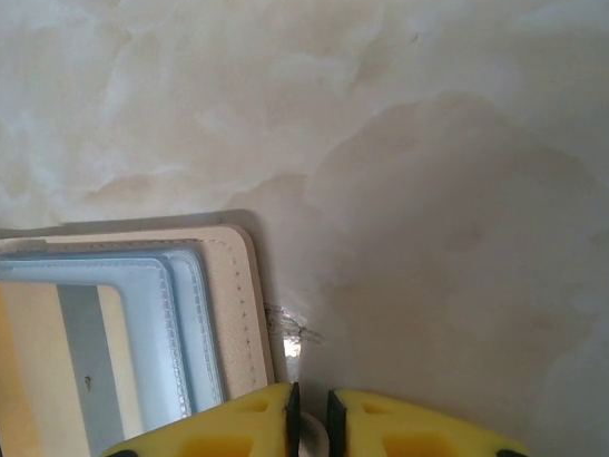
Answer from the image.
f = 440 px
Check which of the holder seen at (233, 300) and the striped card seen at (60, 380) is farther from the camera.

striped card

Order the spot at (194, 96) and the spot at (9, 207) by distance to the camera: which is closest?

spot at (194, 96)

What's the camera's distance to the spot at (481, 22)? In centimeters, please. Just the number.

6.7

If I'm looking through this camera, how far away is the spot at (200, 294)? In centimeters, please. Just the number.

9.2

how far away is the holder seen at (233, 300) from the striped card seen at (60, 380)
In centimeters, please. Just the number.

6.0

